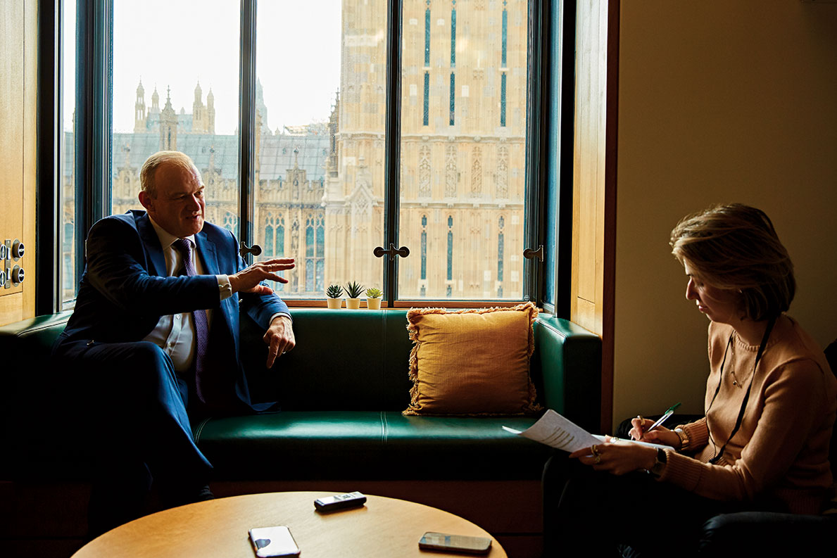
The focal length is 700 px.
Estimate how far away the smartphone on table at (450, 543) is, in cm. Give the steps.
Endpoints: (418, 541), (491, 547)
True size ≈ 15.3 cm
Size in pixels = sqrt((491 - 418)^2 + (547 - 541)^2) = 73 px
Depth = focal length * true size / size in pixels = 700 * 15.3 / 73 = 146.7 cm
